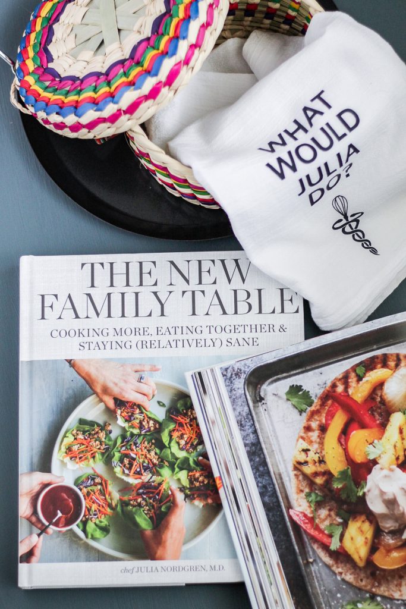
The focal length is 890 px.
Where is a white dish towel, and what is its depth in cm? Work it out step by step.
Position in the image: (197, 103)
Endpoints: (148, 134), (251, 73)
Size in pixels = sqrt((251 - 148)**2 + (134 - 73)**2) = 120 px
True size ~ 8.8 cm
Distance from the camera = focal length * true size / size in pixels = 890 * 8.8 / 120 = 65.3 cm
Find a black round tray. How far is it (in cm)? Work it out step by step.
Position in the image: (120, 186)
Endpoints: (21, 119), (227, 235)
Size in pixels = sqrt((227 - 21)**2 + (235 - 119)**2) = 236 px
True size ~ 18.4 cm
Distance from the camera = focal length * true size / size in pixels = 890 * 18.4 / 236 = 69.4 cm
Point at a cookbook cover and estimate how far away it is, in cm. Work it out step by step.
Position in the image: (131, 412)
Endpoints: (94, 585), (165, 254)
Size in pixels = sqrt((165 - 94)**2 + (585 - 254)**2) = 339 px
True size ~ 26.2 cm
Distance from the camera = focal length * true size / size in pixels = 890 * 26.2 / 339 = 68.8 cm
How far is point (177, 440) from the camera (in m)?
0.682
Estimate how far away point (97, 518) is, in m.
0.680
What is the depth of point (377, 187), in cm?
64.5
